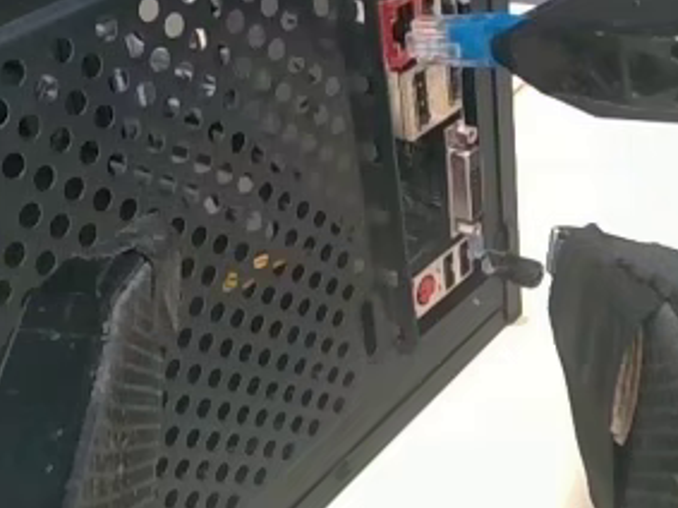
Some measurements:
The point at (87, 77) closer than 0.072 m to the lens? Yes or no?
No.
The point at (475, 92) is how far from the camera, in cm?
27.7
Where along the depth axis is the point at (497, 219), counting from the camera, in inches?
12.1
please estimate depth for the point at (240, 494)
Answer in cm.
24.6
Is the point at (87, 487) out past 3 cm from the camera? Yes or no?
Yes.
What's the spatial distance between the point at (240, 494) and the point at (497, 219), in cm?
12.2
